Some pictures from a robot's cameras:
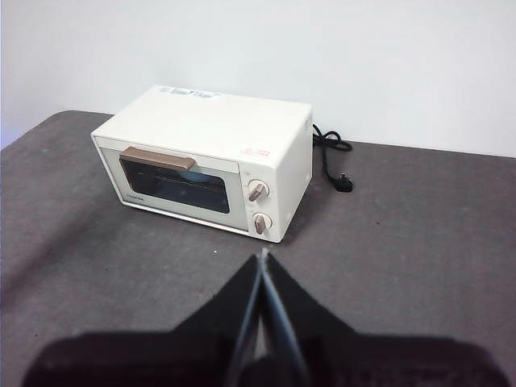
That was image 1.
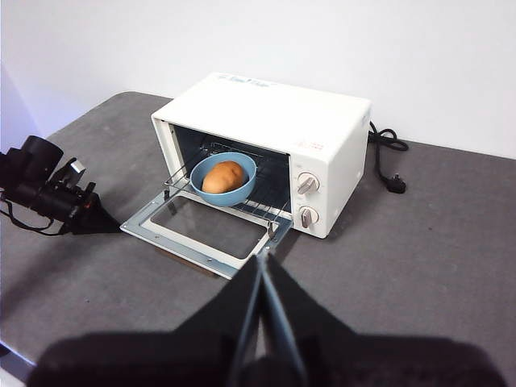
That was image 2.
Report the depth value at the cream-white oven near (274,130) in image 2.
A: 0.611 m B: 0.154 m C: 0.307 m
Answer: A
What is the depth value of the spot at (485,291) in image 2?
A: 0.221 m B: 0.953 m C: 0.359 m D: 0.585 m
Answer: D
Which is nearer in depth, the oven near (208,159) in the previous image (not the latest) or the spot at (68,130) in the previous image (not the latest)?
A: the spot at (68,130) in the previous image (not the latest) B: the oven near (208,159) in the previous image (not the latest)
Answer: B
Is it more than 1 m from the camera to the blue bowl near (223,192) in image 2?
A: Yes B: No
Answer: B
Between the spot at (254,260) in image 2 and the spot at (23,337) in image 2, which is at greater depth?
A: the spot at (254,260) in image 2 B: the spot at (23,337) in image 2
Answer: B
